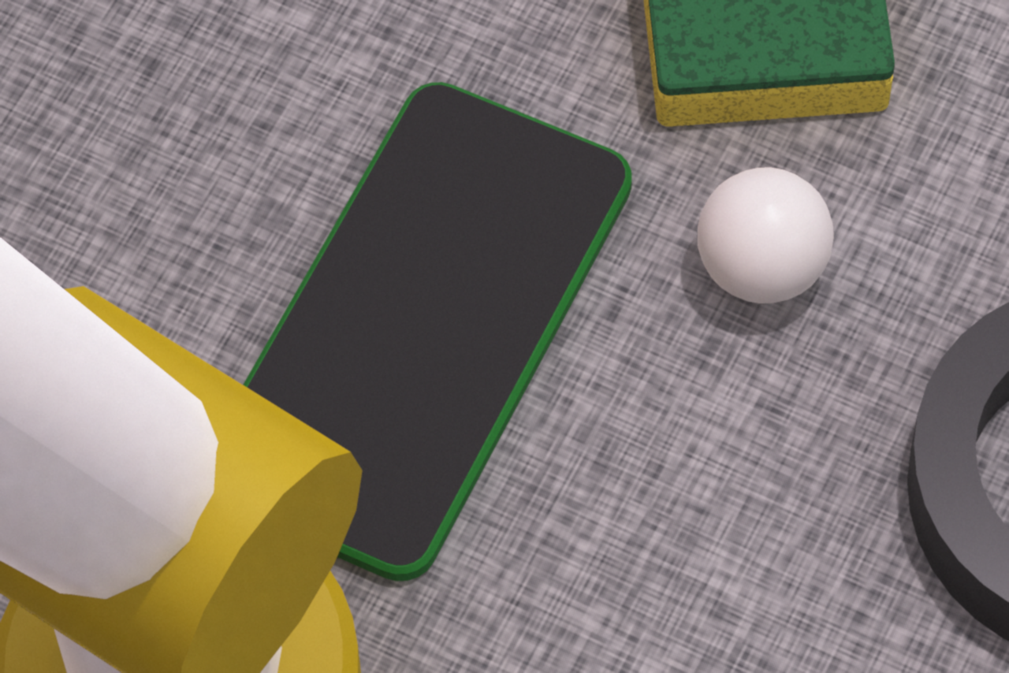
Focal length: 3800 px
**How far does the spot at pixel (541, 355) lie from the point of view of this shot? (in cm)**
111.1 cm.

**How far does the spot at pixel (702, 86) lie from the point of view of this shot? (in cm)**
113.1 cm.

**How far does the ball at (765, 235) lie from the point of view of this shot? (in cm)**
109.1 cm.

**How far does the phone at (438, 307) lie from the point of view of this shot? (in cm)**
111.5 cm.

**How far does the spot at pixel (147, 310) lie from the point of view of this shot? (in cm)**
112.5 cm.

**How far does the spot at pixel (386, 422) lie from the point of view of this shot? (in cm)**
109.8 cm.

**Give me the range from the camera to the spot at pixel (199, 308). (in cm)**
112.5 cm.

